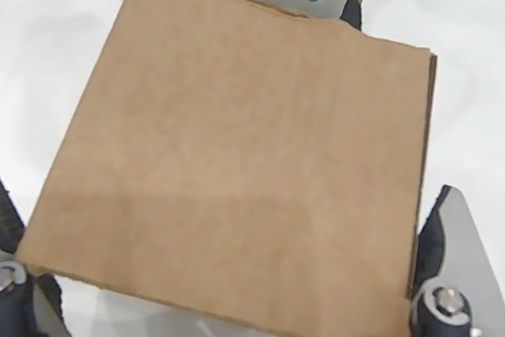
Query: how wide the carton at (x=238, y=169) is?
Result: 0.085 m
